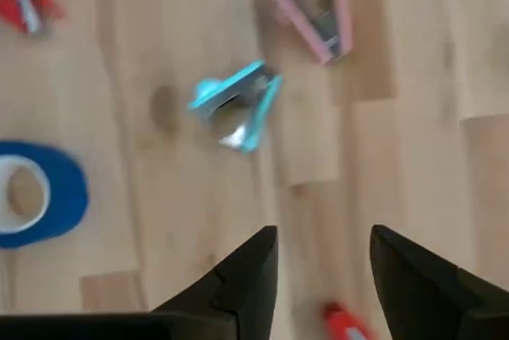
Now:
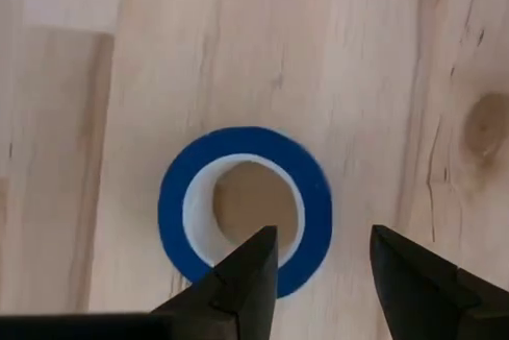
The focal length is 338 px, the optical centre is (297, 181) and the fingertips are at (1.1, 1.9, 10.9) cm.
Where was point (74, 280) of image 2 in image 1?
out of view
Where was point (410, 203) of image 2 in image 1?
[133, 166]
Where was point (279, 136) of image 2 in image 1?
[34, 142]
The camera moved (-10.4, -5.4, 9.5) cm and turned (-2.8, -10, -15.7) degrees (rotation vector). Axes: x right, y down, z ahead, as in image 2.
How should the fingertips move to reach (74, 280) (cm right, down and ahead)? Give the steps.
Same point in image 1: out of view, so can't triangulate
Depth ≈ 15.1 cm
Right of the camera ≈ -10.1 cm
Down from the camera ≈ 4.5 cm
Offset = (right, down, depth) - fingertips = (-10.1, 4.5, 15.1) - (1.1, 1.9, 10.9) = (-11.2, 2.6, 4.2) cm
Between the fingers? no
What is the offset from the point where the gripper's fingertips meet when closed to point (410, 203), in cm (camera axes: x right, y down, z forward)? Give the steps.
Same point in image 1: (133, 166)
Lens distortion: small
Without the rotation = (133, 166) rotated by (2.8, 10, 15.7) degrees = (211, 117)
Shift in x = 211 - 410 = -199 px
Pixels from centre = 211 - 297 = -86 px
Depth = (focal length × move right - pixels from centre × move ahead) / shift = (338 × (-10.4) - (-86) × 9.5) / (-199) = (-3515.2 - (-817)) / (-199) = -2698.2 / (-199) = 13.6 cm
Right of the camera = (x - centre x) × depth / focal length = (410 - 297) × 13.6 / 338 = 4.5 cm
Down from the camera = (y - centre y) × depth / focal length = (203 - 181) × 13.6 / 338 = 0.9 cm
Offset = (right, down, depth) - fingertips = (4.5, 0.9, 13.6) - (1.1, 1.9, 10.9) = (3.4, -1.0, 2.7) cm
Between the fingers? no
